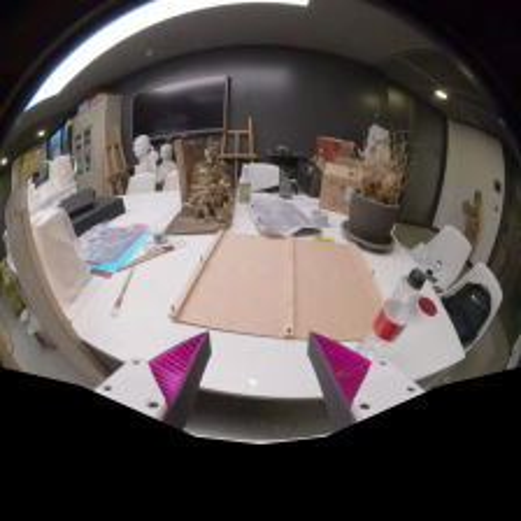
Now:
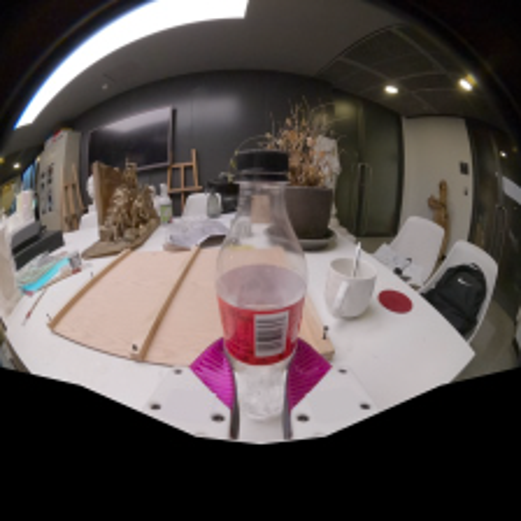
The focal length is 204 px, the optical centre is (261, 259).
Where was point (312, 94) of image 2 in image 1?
[368, 80]
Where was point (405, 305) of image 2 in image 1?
[432, 310]
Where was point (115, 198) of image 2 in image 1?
[198, 176]
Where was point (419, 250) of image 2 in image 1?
[449, 256]
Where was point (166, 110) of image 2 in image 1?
[221, 78]
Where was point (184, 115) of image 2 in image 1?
[240, 83]
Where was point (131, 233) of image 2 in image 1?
[223, 214]
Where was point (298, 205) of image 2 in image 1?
[375, 217]
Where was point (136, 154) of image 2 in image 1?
[188, 118]
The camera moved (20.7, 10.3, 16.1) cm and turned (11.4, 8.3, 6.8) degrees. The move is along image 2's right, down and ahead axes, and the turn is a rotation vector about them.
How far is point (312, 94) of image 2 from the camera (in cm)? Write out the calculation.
Match in image 1: (368, 80)
Lens distortion: too large to triangulate
Depth by eye ≈ 221.0 cm
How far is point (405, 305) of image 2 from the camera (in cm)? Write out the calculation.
Match in image 1: (432, 310)
Lens distortion: too large to triangulate
Depth by eye ≈ 34.7 cm
